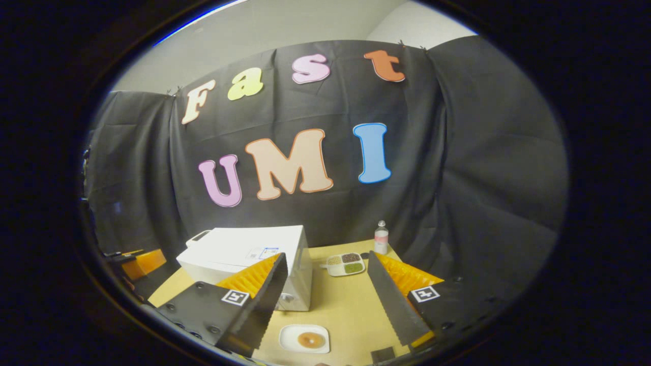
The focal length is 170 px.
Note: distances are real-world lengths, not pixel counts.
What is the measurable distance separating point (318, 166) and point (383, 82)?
0.590 metres

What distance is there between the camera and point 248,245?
1.432 feet

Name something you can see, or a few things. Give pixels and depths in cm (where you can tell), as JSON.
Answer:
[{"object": "small white plate", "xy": [304, 338]}, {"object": "small bottle", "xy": [380, 238], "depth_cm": 60.3}, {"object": "white microwave oven", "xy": [249, 254], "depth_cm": 38.6}]

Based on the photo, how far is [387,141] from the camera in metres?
0.678

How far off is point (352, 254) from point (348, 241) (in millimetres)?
126

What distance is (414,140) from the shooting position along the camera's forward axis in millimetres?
662

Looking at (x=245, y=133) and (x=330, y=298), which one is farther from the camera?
(x=245, y=133)

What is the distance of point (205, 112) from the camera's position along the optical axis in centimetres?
61.9

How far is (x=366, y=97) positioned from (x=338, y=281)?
2.944 feet

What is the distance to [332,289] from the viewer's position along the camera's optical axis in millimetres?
480

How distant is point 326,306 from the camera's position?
395 mm

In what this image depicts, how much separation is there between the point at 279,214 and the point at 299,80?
0.752 metres

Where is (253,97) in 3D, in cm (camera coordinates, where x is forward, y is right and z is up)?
(62.6, -35.2, 50.3)

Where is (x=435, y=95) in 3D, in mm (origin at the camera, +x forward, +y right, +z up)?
(584, 592, 564)

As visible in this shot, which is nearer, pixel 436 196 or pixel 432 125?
pixel 432 125

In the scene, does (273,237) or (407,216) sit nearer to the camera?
(273,237)

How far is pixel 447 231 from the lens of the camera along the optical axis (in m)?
0.668

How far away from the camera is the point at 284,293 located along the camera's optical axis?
1.047 feet
